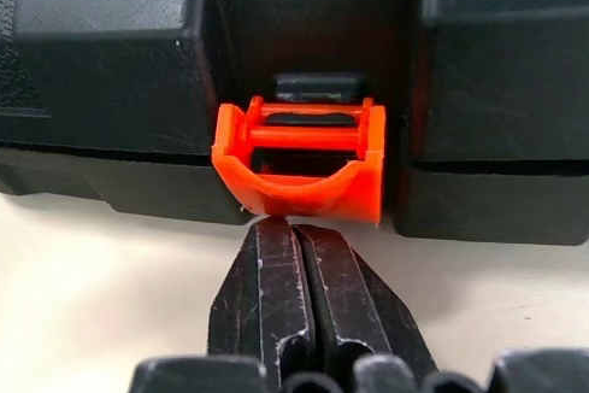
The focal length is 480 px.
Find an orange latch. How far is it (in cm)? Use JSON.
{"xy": [348, 193], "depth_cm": 8.1}
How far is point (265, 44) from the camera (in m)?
0.085
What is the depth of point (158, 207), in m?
0.131
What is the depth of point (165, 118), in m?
0.091
